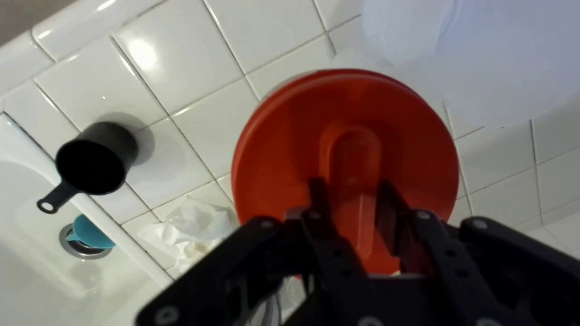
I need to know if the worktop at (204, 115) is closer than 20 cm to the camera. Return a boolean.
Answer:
false
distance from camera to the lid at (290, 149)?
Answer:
approx. 16.4 cm
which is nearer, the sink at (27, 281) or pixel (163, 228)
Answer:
pixel (163, 228)
